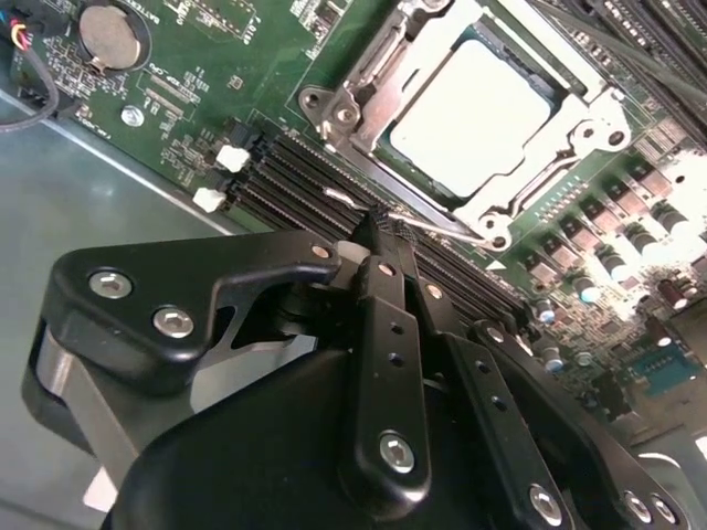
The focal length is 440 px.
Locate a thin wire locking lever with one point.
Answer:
[442,226]

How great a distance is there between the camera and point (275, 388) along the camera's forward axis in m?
0.073

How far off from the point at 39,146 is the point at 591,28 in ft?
0.655

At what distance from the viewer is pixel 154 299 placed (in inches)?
2.87

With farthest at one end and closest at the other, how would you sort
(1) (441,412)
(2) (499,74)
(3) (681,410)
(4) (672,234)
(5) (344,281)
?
(3) (681,410) > (4) (672,234) > (2) (499,74) > (5) (344,281) > (1) (441,412)

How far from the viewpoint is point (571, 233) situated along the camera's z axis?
17.3cm

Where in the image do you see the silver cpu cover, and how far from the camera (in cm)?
(586, 116), 14.8 cm

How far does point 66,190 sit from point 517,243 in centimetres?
18.9

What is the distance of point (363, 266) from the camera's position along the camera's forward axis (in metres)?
0.119

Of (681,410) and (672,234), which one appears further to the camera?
(681,410)

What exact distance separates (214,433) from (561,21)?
5.91 inches

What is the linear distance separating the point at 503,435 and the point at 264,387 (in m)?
0.041

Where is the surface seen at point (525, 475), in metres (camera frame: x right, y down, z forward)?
(0.027, 0.033, 0.067)

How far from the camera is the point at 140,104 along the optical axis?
6.41 inches

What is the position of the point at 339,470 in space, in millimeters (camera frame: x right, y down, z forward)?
(-2, 30, 63)

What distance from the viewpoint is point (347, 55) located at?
0.483 ft

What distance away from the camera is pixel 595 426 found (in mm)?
94

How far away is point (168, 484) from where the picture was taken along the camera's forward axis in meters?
0.052

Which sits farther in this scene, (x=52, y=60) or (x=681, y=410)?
(x=681, y=410)

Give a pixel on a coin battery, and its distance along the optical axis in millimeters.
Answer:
(114, 35), 144 millimeters
